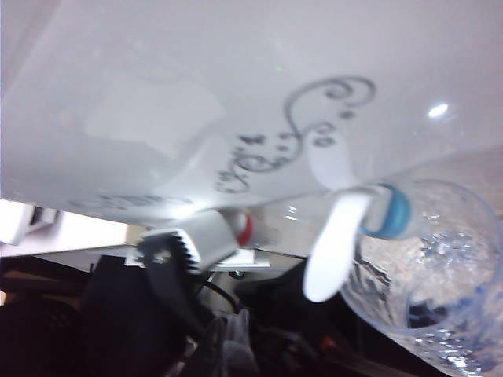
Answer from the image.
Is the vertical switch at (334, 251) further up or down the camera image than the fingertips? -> Up.
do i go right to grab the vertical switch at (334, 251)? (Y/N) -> Y.
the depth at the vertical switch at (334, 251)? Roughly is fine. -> ~148 millimetres.
